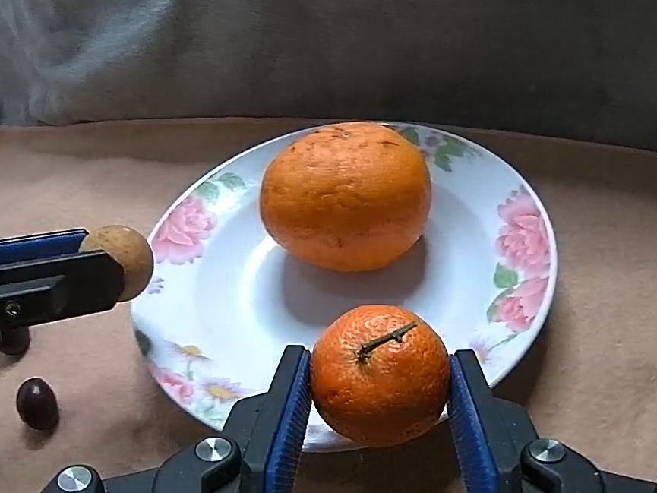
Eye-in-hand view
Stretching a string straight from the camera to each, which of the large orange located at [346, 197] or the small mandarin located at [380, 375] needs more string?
the large orange

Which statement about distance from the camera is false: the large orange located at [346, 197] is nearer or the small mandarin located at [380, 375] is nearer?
the large orange is nearer

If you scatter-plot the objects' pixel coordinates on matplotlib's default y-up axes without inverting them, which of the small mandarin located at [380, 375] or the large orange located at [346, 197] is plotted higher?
the small mandarin

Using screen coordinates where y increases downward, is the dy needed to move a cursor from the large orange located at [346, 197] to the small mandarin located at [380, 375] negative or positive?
positive

